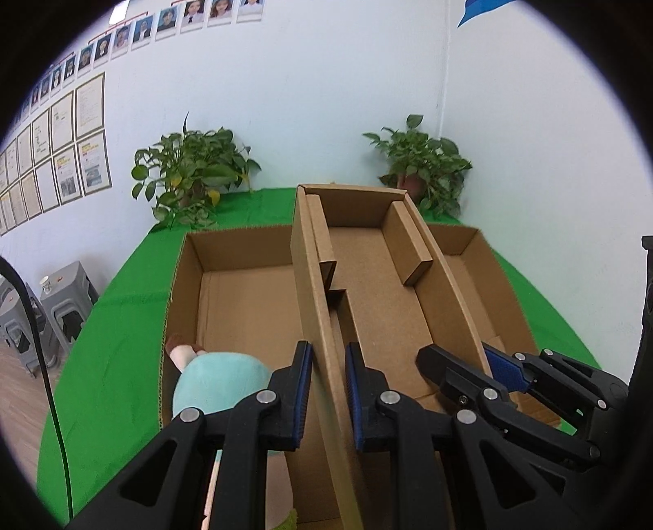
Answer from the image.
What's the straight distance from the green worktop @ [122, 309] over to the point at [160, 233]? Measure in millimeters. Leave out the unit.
371
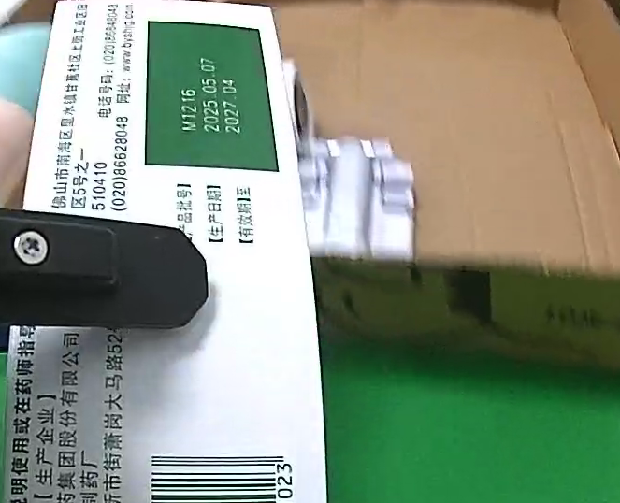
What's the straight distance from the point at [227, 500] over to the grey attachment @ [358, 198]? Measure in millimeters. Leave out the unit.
214
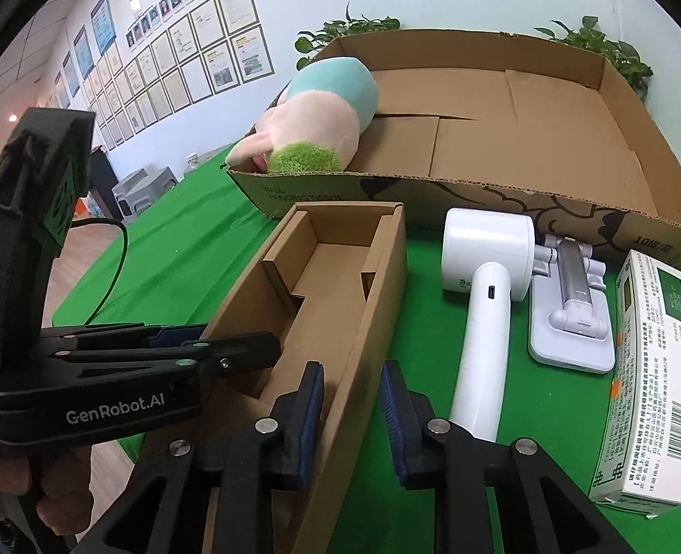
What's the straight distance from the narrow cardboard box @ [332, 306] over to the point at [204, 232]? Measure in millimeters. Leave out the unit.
190
